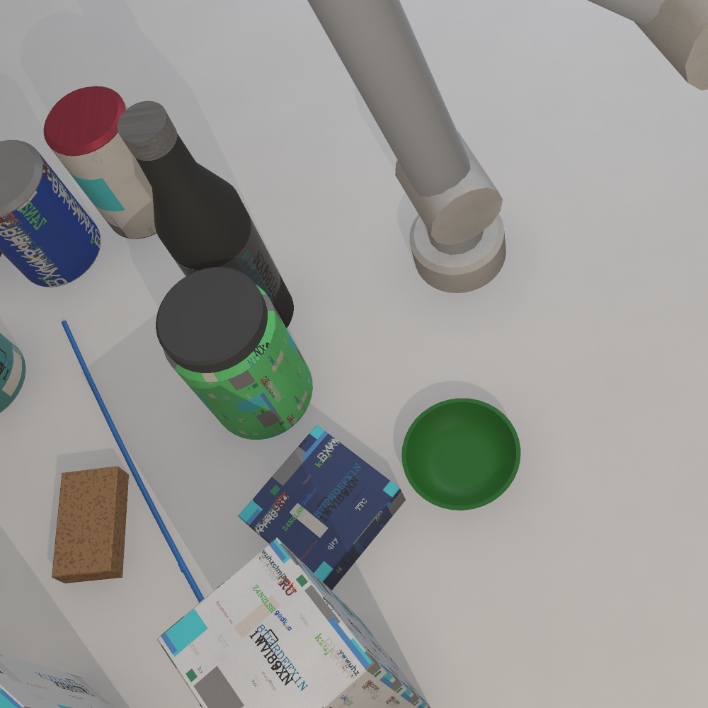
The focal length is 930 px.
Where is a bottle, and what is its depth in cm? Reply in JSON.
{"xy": [197, 207], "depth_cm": 58.0}
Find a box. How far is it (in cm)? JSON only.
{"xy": [323, 505], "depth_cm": 62.3}
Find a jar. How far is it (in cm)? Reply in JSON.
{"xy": [234, 352], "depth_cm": 57.3}
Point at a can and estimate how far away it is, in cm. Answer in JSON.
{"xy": [102, 158], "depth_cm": 69.5}
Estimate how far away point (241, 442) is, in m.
0.688
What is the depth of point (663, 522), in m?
0.602
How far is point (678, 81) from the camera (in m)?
0.753
